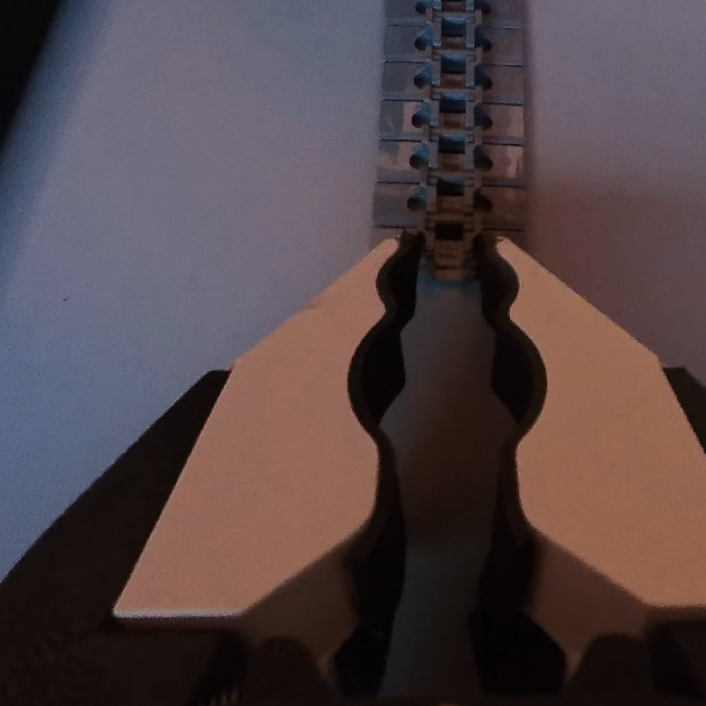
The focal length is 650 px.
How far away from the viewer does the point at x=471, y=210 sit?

15.4 centimetres

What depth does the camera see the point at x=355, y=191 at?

16.4 centimetres

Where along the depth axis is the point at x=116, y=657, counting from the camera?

6.8 centimetres

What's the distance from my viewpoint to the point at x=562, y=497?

7.4 centimetres

